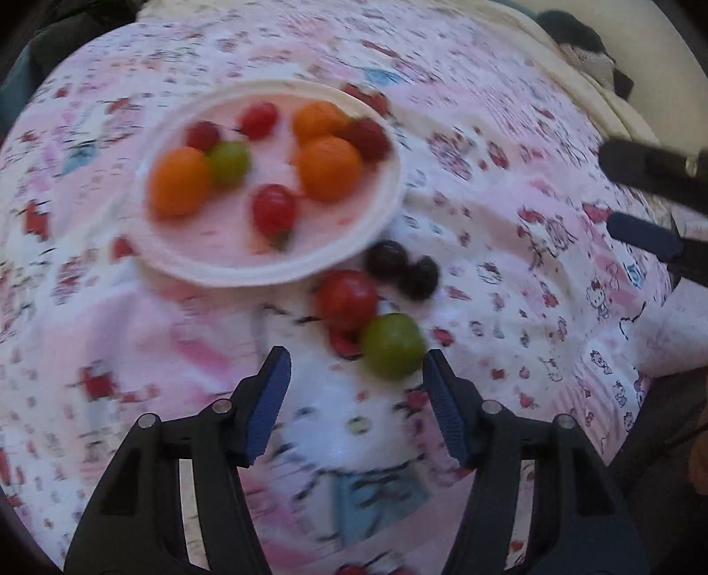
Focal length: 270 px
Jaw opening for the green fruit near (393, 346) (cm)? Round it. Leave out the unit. 3
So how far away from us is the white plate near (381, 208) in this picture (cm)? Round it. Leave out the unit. 16
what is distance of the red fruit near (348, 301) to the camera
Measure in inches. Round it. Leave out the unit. 5
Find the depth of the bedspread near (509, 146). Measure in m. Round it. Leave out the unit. 0.23
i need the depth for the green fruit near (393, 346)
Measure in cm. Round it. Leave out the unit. 12
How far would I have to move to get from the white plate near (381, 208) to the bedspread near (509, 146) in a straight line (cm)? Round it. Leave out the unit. 19
